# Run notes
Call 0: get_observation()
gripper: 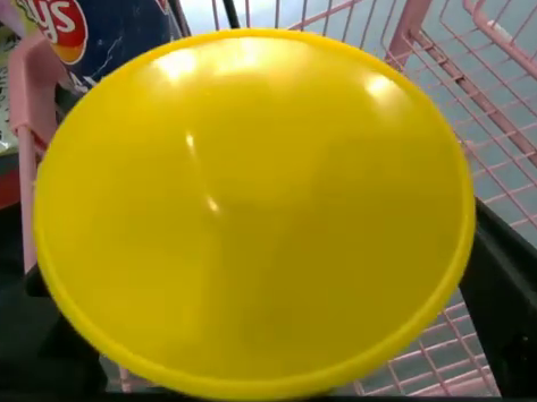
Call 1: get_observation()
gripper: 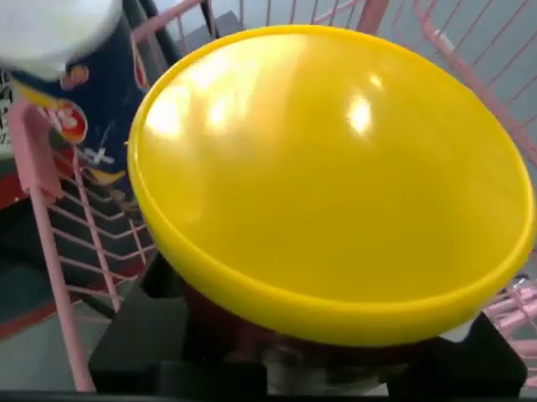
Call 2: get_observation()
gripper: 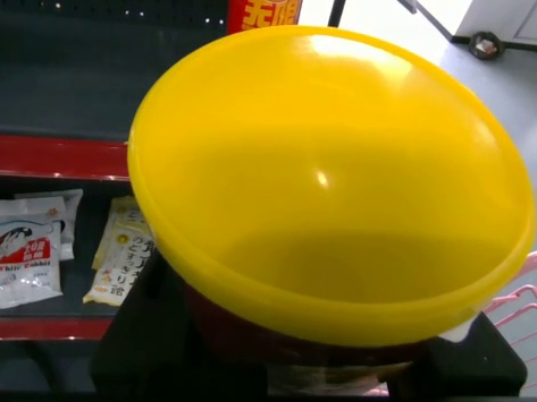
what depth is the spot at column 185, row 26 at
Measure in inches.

22.8 inches

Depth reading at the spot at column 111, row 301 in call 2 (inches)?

26.5 inches

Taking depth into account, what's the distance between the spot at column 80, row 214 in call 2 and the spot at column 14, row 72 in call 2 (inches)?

17.1 inches

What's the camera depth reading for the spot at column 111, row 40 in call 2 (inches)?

20.2 inches

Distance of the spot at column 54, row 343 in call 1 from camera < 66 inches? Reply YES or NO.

YES

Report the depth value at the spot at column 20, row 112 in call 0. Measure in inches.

8.1 inches

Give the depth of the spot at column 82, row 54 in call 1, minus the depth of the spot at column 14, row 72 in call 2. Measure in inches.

-10.2 inches

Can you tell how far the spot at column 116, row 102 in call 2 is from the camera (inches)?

16.0 inches

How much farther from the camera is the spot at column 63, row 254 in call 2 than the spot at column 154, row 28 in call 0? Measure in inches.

20.8 inches

